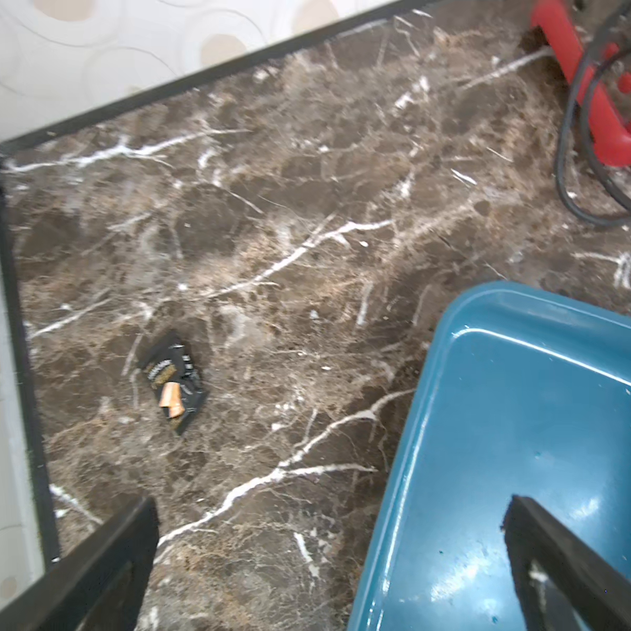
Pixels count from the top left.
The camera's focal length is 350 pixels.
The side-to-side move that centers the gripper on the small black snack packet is 15.4 centimetres left.
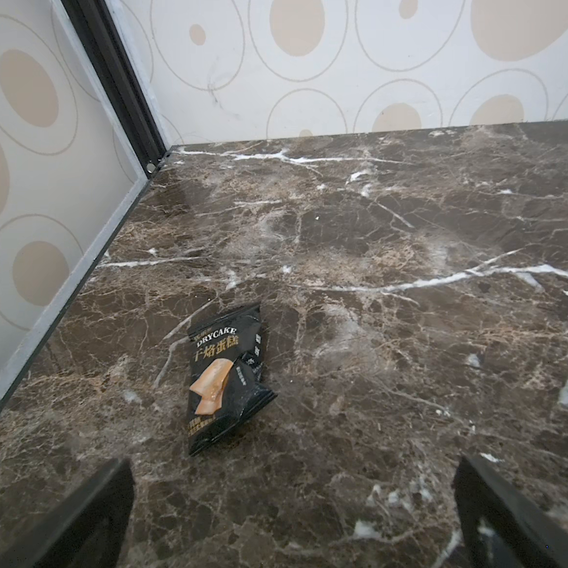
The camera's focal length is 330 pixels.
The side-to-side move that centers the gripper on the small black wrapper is 3.5 centimetres left.
